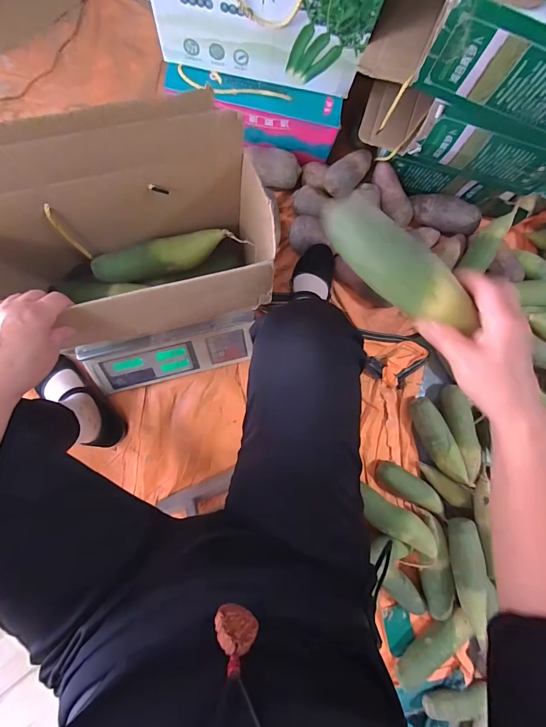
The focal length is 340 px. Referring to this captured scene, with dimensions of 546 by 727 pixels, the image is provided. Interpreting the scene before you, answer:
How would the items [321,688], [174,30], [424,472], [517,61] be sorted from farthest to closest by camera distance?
[424,472] > [174,30] > [517,61] > [321,688]

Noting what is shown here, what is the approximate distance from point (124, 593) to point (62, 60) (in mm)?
1050

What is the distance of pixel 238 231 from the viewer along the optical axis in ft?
1.907

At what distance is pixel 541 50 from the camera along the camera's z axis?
433mm

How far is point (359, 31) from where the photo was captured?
1.790 feet

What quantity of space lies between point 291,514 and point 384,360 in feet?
1.683

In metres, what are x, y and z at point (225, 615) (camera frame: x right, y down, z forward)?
(-0.039, 0.204, 0.275)

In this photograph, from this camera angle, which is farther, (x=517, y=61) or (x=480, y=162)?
(x=480, y=162)

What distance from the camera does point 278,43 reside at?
1.882 feet

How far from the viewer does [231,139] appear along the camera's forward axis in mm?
359

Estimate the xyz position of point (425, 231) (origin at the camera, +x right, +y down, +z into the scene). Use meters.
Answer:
(0.339, -0.293, 0.756)

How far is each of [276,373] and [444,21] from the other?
1.659 feet

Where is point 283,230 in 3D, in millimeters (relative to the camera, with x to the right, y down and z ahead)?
(23, -298, 761)

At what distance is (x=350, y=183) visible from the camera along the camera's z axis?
692 millimetres

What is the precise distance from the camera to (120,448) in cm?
71.7

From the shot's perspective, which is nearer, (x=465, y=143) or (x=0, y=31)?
(x=465, y=143)

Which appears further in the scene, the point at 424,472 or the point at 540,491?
the point at 424,472

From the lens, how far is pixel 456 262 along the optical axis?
2.516ft

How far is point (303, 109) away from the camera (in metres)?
0.666

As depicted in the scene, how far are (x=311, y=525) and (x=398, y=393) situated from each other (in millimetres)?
503

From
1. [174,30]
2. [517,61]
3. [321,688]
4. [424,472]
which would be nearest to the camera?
[321,688]

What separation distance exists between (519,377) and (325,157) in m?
0.662

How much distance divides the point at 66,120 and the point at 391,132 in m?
0.626
